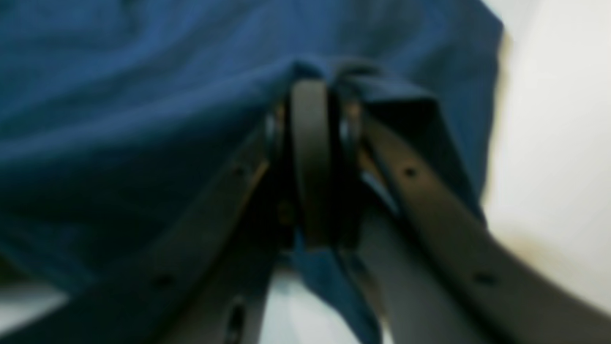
(1) Compare the depth of the spot at x=597, y=229 and the spot at x=497, y=254; which is closer to the camera?
Solution: The spot at x=497, y=254.
(2) Along the viewing direction, how far away is the spot at x=334, y=0 (centimetres)?
Solution: 19.7 centimetres.
(3) what is distance of the spot at x=242, y=61 to the camera
Give it in centimetres.
Solution: 19.5 centimetres.
(4) Distance of the spot at x=22, y=105 from camera < 8 centimetres?
Solution: Nope.
(5) I want to know how far the spot at x=505, y=205 is from the camera. Give it in centimetres.
Solution: 20.3 centimetres.
(6) Give me the range from the camera to the spot at x=152, y=94. Give it in centimetres.
Solution: 19.2 centimetres.
